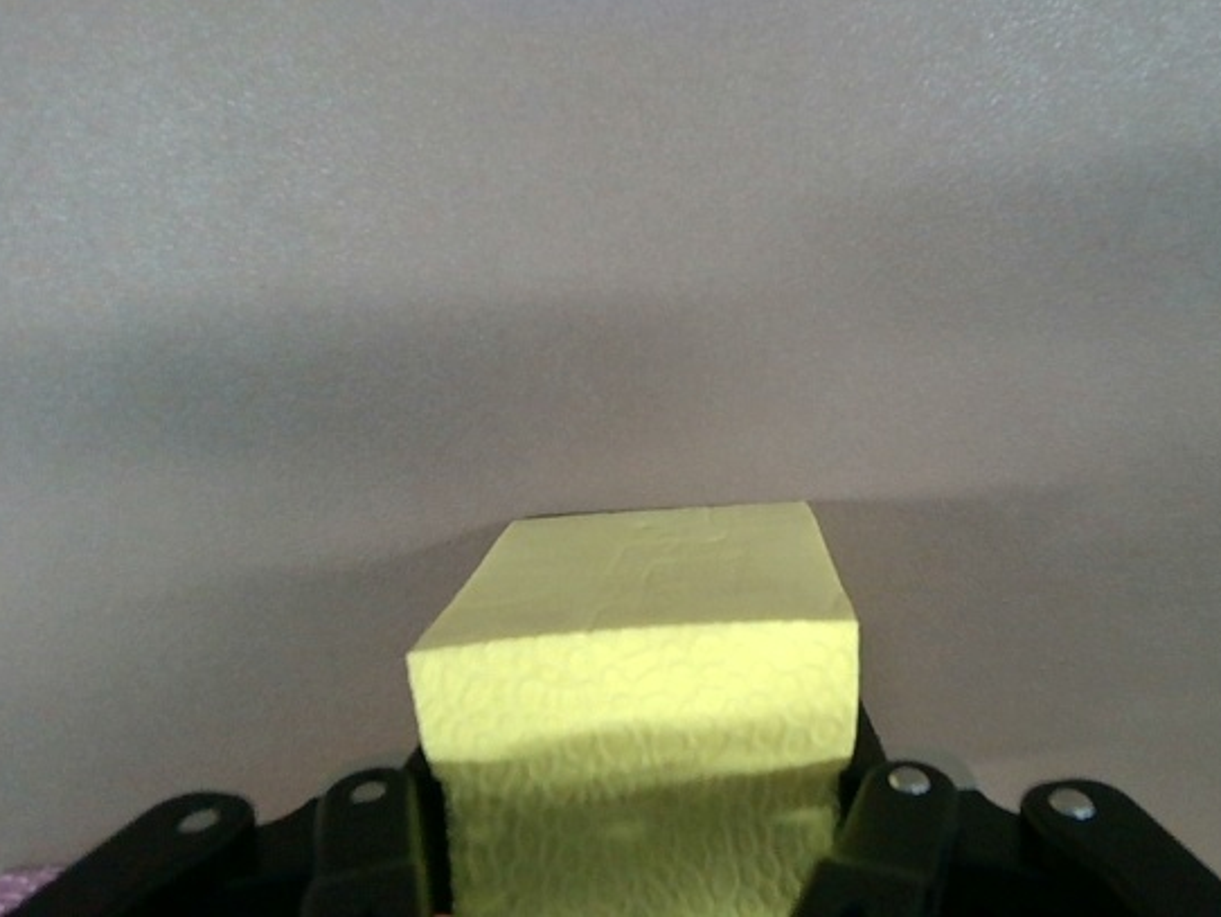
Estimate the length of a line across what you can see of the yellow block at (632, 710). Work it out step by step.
Actual span ≈ 5.8 cm
Endpoints: (417, 710), (854, 710)
Apparent span = 854 − 417 = 437 px
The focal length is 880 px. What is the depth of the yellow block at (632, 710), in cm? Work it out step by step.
Depth = focal length × actual span ÷ apparent span = 880 × 5.8 ÷ 437 = 11.7 cm
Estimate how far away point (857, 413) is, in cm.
17.2
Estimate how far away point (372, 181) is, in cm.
16.4
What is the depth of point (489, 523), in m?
0.177
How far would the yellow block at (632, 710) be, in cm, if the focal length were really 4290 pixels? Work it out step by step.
Depth = focal length × actual span ÷ apparent span = 4290 × 5.8 ÷ 437 = 56.9 cm
